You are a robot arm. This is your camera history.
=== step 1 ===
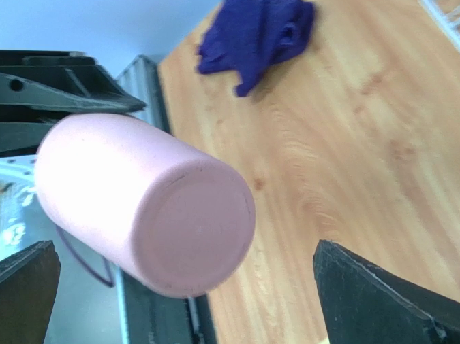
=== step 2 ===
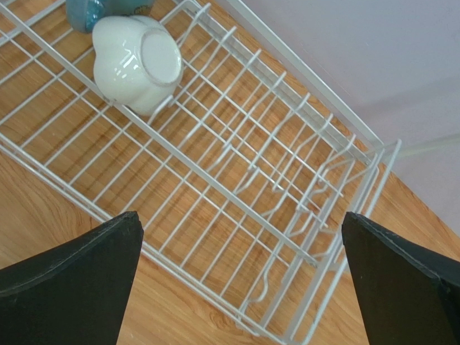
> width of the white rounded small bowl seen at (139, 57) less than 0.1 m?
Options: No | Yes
Yes
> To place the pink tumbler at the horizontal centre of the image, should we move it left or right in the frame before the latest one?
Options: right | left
right
